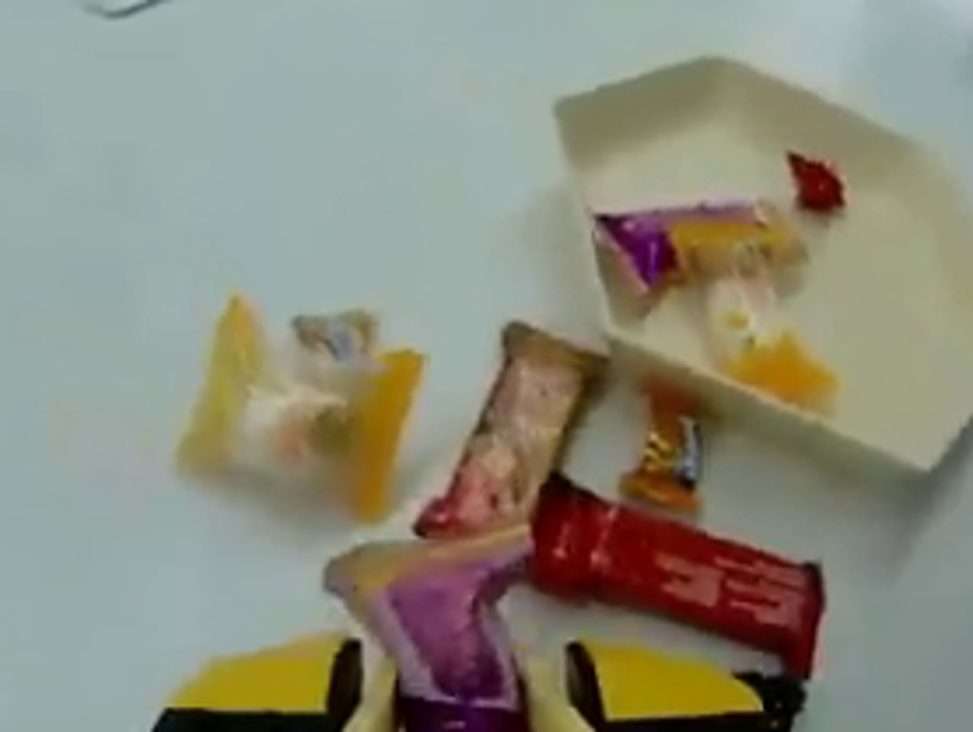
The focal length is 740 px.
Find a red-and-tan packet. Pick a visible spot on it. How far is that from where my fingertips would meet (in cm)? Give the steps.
Where the fingertips would meet: pixel (442, 608), depth ≈ 12.4 cm
Red-and-tan packet: pixel (509, 429), depth ≈ 21.6 cm
Ahead = object depth - fingertip depth = 21.6 - 12.4 = 9.2 cm
Right of the fingertips ≈ 1.8 cm
Down from the fingertips ≈ -1.9 cm
Straight-line distance = √(ahead² + right² + down²) = √(9.2² + 1.8² + (-1.9)²) = 9.6 cm
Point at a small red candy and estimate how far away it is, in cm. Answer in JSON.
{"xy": [813, 183], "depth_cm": 29.4}
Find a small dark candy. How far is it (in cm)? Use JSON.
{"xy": [666, 446], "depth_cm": 22.1}
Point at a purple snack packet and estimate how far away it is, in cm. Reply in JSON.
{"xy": [456, 719], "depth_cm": 9.9}
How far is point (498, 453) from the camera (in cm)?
21.0
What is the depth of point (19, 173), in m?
0.285
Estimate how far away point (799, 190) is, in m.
0.301
